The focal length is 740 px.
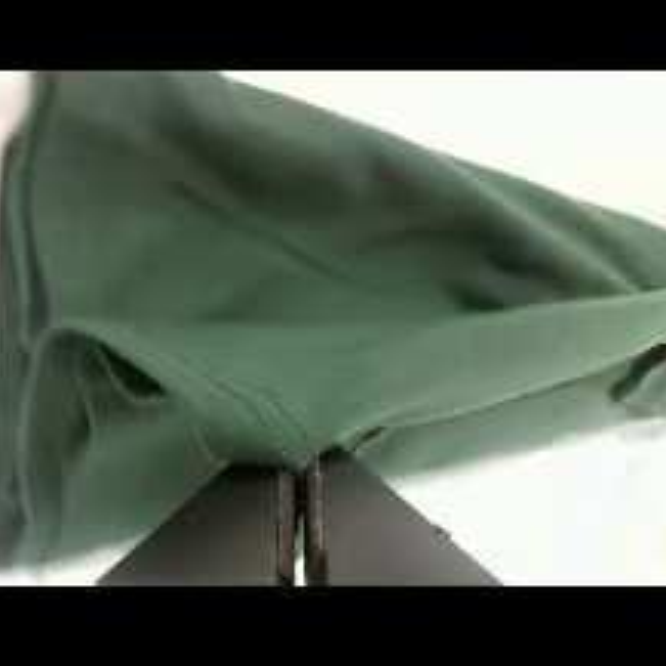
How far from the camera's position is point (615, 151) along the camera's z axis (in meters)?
0.476

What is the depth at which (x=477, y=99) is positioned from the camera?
14.15 inches

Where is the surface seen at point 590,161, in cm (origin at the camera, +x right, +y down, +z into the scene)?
(15.6, -10.4, 45.4)

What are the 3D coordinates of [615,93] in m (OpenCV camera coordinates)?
(0.174, -0.148, 0.462)

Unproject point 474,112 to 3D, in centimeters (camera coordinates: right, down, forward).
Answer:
(6.8, -10.7, 35.9)

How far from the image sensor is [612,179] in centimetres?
47.8

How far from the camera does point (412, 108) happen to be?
0.326 meters

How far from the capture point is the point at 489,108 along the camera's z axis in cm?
36.8

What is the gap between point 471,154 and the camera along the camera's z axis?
1.189 ft

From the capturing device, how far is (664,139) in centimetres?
52.6

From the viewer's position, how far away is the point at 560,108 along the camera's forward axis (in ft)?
1.368

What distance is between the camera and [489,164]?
0.374 metres
